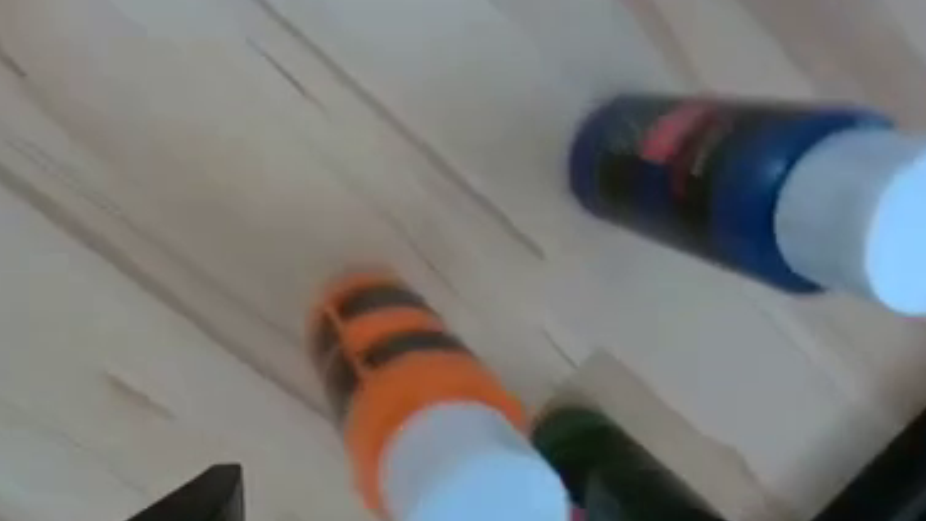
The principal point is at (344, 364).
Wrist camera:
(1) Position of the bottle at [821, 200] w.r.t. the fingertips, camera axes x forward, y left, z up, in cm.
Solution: 1.8, -6.5, 4.5
